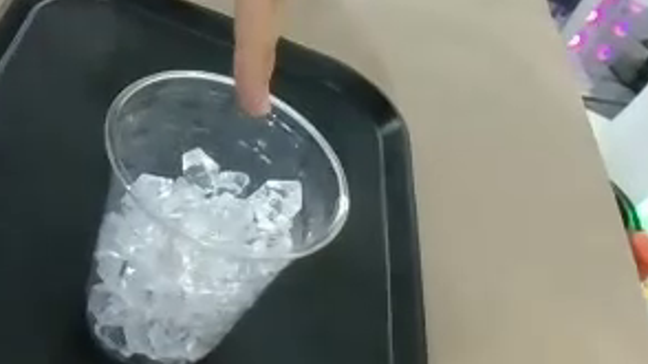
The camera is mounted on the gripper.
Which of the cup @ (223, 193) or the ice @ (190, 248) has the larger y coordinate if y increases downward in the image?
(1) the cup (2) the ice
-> 2
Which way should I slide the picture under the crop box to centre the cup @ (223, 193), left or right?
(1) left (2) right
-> 2
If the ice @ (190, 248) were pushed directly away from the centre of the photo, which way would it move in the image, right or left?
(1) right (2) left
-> 2
